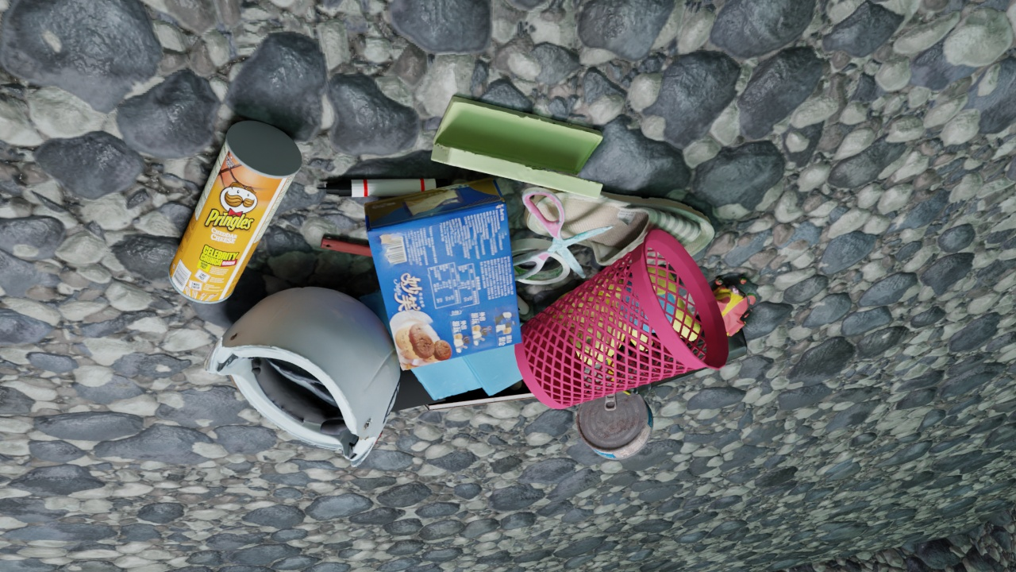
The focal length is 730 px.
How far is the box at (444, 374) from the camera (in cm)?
99.1
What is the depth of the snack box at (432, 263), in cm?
85.9
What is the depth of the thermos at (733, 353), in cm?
119.1
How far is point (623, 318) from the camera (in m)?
1.024
